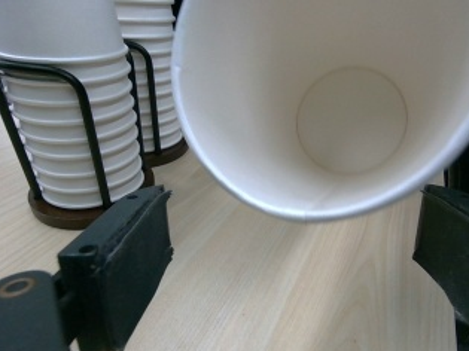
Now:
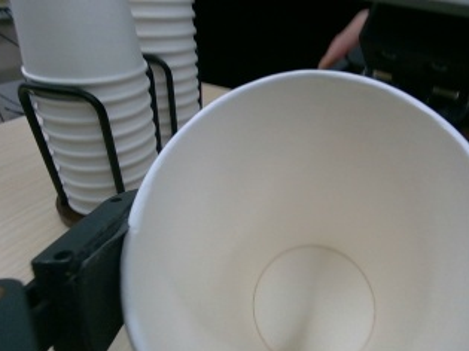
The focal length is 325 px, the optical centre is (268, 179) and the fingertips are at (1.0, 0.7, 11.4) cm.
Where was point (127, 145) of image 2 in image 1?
[107, 130]
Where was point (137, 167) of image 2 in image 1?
[119, 155]
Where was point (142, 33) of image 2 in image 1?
[121, 18]
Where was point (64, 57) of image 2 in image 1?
[39, 33]
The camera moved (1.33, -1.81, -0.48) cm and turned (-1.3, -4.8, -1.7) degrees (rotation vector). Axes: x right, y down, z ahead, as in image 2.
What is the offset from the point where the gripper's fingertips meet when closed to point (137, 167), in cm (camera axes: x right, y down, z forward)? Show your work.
In image 1: (119, 155)
Lens distortion: small
Without the rotation = (119, 155) rotated by (1.3, 4.8, 1.7) degrees = (151, 145)
Parallax in y = 145 − 167 = -22 px
Pixels from centre = 145 − 179 = -34 px
Depth = (focal length × move down − pixels from centre × move ahead) / parallax = (325 × (-1.81) − (-34) × (-0.48)) / (-22) = (-588.25 − 16.32) / (-22) = -604.57 / (-22) = 27.5 cm
Right of the camera = (x − centre x) × depth / focal length = (137 − 268) × 27.5 / 325 = -11.1 cm
Down from the camera = (y − centre y) × depth / focal length = (167 − 179) × 27.5 / 325 = -1.0 cm
From the fingertips = (right, down, depth) − fingertips = (-11.1, -1.0, 27.5) − (1.0, 0.7, 11.4) = (-12.1, -1.7, 16.1) cm
Between the fingers? no
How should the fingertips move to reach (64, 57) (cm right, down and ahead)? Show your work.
In image 1: (39, 33)
Lens distortion: small
Without the rotation = (39, 33) rotated by (1.3, 4.8, 1.7) degrees = (80, 26)
Parallax in y = 26 − 57 = -31 px
Pixels from centre = 26 − 179 = -153 px
Depth = (focal length × move down − pixels from centre × move ahead) / parallax = (325 × (-1.81) − (-153) × (-0.48)) / (-31) = (-588.25 − 73.44) / (-31) = -661.69 / (-31) = 21.3 cm
Right of the camera ≈ -13.5 cm
Down from the camera ≈ -8.1 cm
From the fingertips = (right, down, depth) − fingertips = (-13.5, -8.1, 21.3) − (1.0, 0.7, 11.4) = (-14.5, -8.8, 9.9) cm
Between the fingers? no
